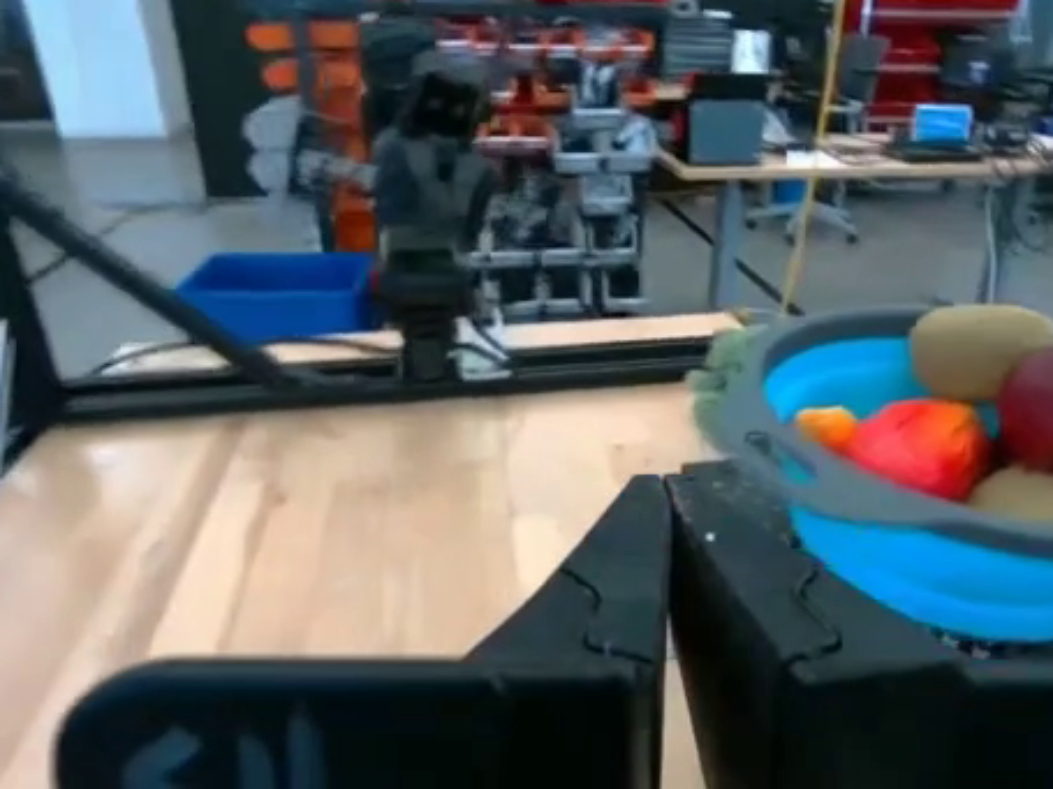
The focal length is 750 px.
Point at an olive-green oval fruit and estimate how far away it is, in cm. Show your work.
Position in the image: (970, 341)
Edge pixels: (986, 306), (991, 399)
Size in pixels = sqrt((991 - 986)^2 + (399 - 306)^2) = 93 px
Physical size: about 4.4 cm
Depth = focal length * physical size / size in pixels = 750 * 4.4 / 93 = 35.5 cm
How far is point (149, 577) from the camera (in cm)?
51.9
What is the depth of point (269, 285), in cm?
251.4
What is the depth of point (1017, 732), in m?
0.034
